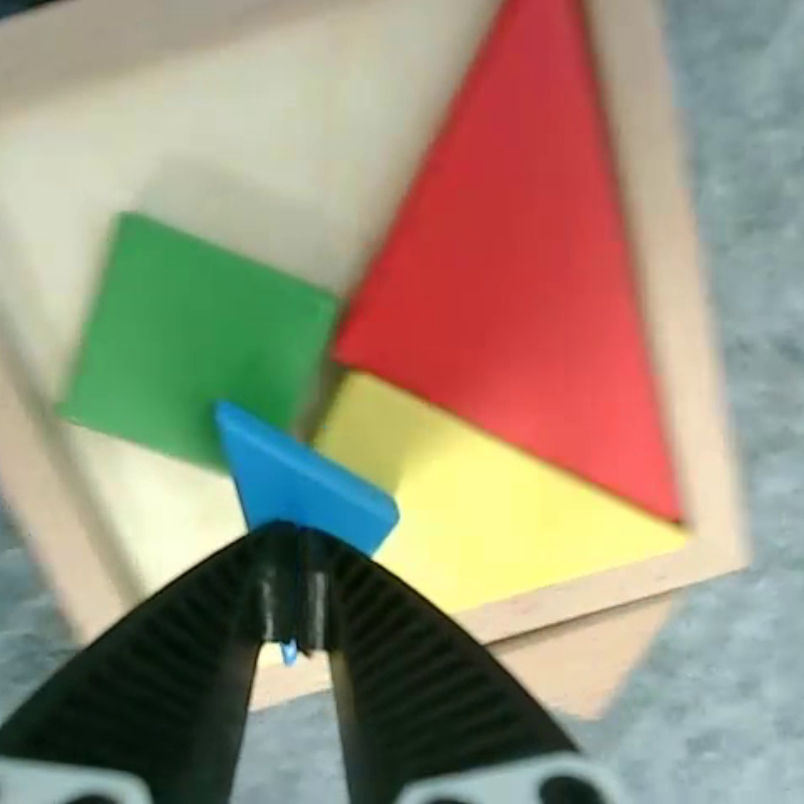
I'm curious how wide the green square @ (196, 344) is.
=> 3.6 cm
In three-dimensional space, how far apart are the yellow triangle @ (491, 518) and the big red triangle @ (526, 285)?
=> 4.1 cm
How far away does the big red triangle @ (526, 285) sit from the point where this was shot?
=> 12.0 cm
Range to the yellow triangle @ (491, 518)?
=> 13.2 cm
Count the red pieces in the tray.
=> There is one red piece in the tray.
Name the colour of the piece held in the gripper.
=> Blue
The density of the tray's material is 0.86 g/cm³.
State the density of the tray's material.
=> The density of the tray's material is 0.86 g/cm³.
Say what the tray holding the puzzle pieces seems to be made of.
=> Light-coloured wood
